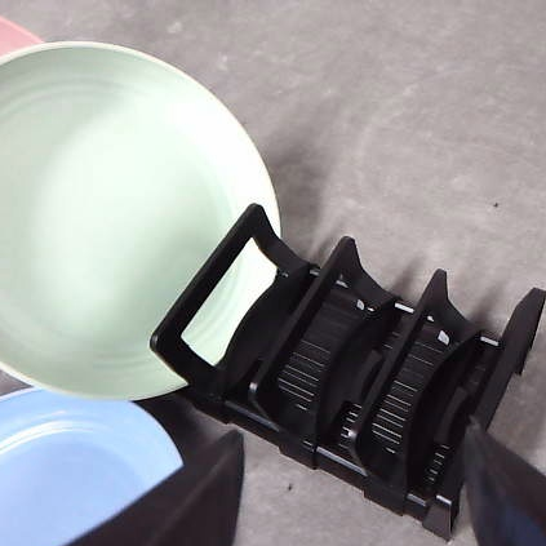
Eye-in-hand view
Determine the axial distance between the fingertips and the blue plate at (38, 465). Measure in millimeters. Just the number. 193
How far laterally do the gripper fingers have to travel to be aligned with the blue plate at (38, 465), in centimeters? left by 19.0
